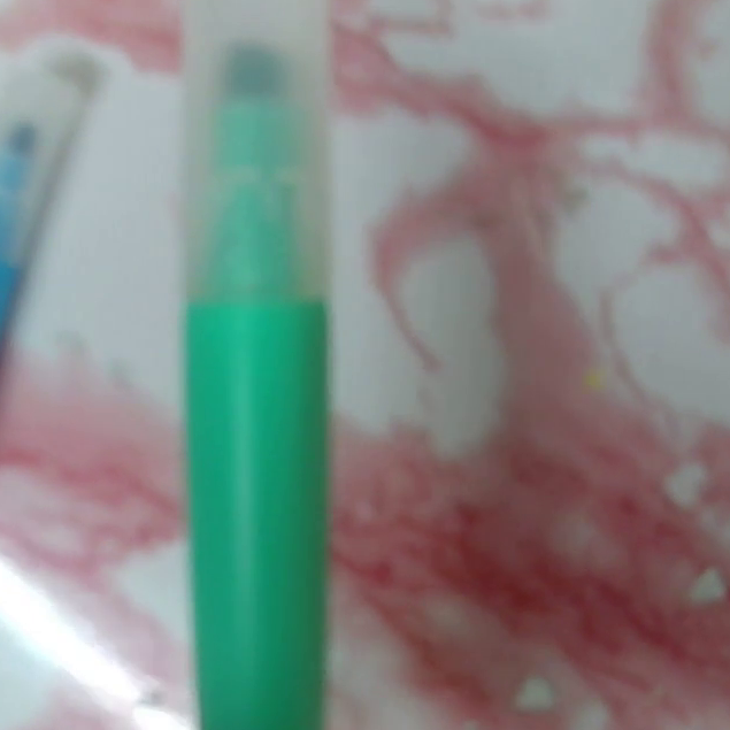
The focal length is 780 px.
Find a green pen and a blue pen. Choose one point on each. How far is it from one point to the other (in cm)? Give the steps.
Green pen: pixel (255, 44), depth ≈ 6.7 cm
Blue pen: pixel (46, 100), depth ≈ 13.3 cm
Gap in the image plane ≈ 5.2 cm
Depth gap = 13.3 − 6.7 = 6.6 cm
Total distance = √(gap in the image plane² + depth gap²) = √(5.2² + 6.6²) = 8.4 cm
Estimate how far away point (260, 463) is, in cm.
7.2
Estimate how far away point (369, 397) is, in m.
0.127
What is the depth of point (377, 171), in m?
0.124
